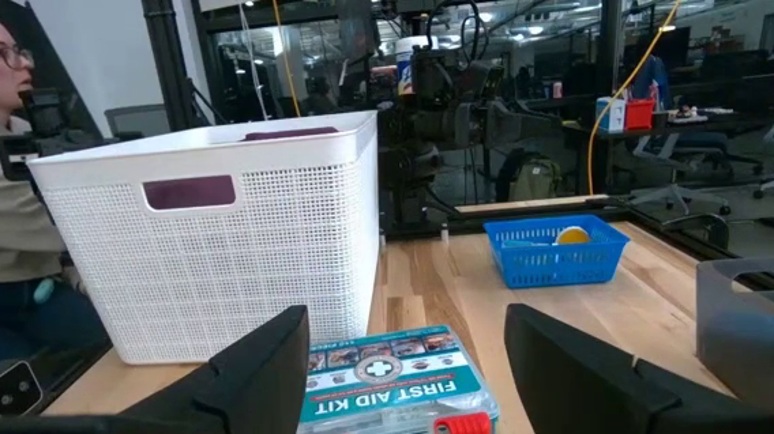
the white basket at 230,217 side-to-side offset from the gripper axis:
Left 5 inches.
forward gap from the fingertips along the approach axis to the white basket at 230,217:
11 inches.
